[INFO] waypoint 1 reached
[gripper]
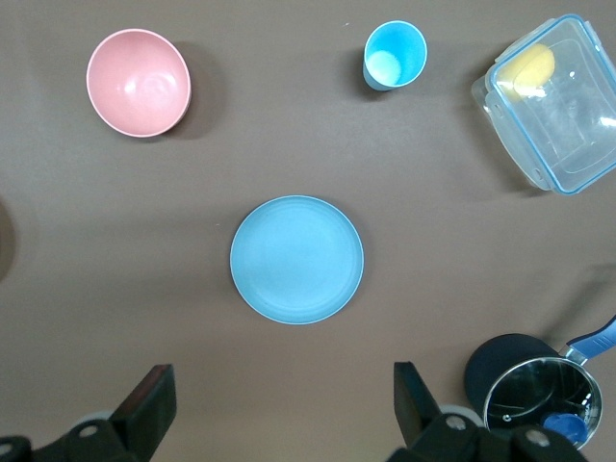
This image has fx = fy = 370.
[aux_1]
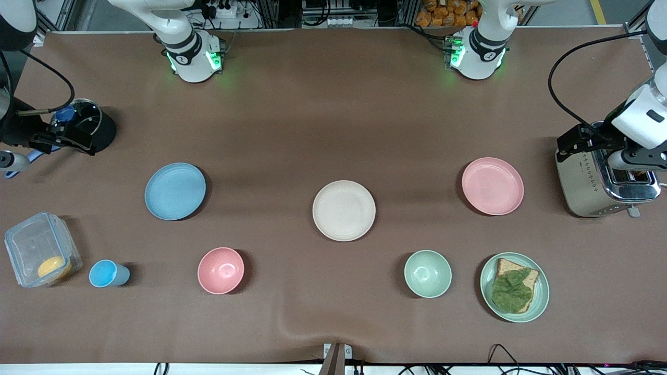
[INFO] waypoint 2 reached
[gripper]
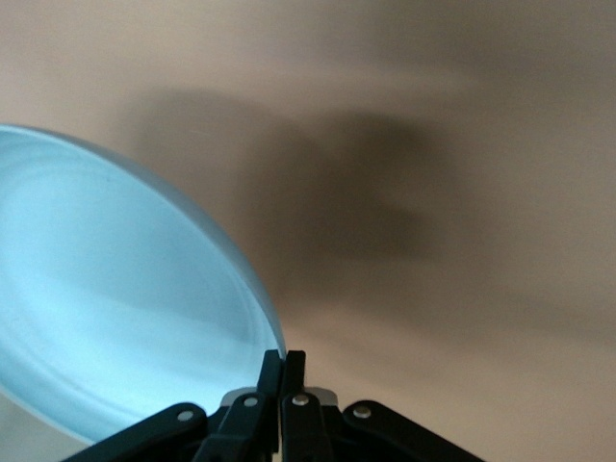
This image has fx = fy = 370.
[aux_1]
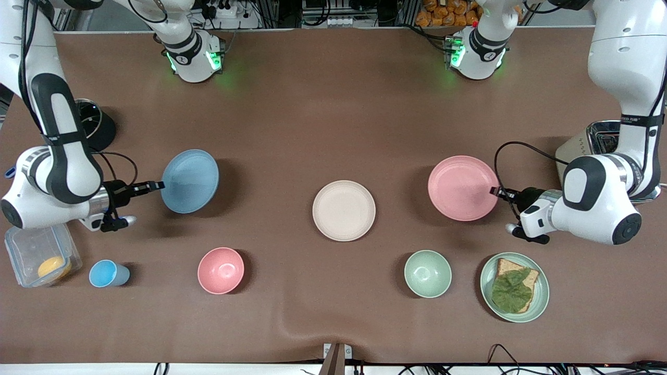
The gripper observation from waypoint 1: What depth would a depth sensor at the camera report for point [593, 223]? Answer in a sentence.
Along the camera's viewing axis, point [593, 223] is 0.580 meters out.
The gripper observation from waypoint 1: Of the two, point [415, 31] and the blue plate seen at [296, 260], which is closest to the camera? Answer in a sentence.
In the comparison between point [415, 31] and the blue plate seen at [296, 260], the closer to the camera is point [415, 31].
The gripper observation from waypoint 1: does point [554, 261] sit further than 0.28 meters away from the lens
Yes.
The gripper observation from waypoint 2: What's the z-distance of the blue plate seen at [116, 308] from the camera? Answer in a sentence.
Measured from the camera, the blue plate seen at [116, 308] is 0.186 meters away.
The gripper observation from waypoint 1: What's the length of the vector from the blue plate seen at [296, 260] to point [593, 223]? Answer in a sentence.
The direct distance between the blue plate seen at [296, 260] and point [593, 223] works out to 0.469 meters.
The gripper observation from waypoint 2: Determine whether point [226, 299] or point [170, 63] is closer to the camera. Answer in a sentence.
Comparing point [226, 299] with point [170, 63], the nearer to the camera is point [226, 299].
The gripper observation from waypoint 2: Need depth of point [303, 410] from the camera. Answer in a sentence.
The depth of point [303, 410] is 0.110 meters.
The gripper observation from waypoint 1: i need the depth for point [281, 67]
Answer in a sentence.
The estimated depth of point [281, 67] from the camera is 0.540 meters.
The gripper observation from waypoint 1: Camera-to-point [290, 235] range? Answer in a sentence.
The range from the camera to point [290, 235] is 0.578 meters.
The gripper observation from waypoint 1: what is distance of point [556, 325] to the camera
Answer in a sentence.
The distance between the lens and point [556, 325] is 0.608 meters.
